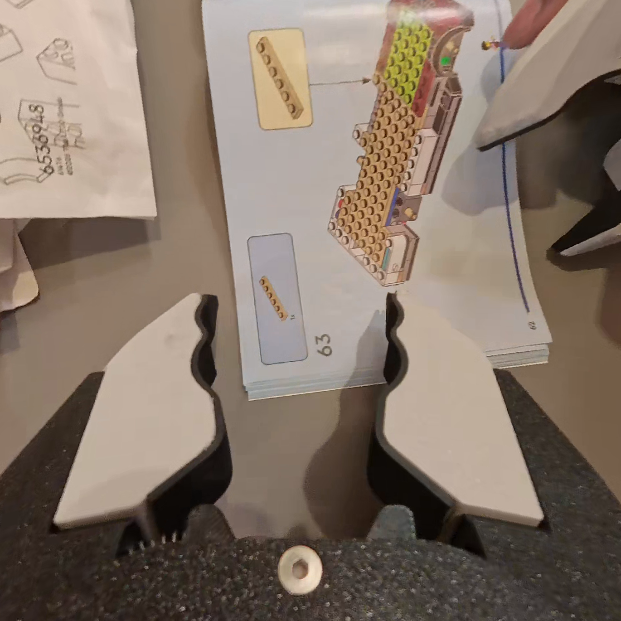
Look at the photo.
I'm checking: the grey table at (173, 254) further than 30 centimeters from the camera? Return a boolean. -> False
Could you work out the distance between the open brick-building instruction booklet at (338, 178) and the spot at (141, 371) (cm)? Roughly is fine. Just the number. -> 11
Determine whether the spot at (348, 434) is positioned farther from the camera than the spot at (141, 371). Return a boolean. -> True
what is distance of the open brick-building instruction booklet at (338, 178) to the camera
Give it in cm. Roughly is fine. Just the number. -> 16
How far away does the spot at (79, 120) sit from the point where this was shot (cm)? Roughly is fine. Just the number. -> 14
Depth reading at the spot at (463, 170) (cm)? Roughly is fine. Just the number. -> 16
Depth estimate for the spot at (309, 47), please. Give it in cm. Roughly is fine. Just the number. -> 15
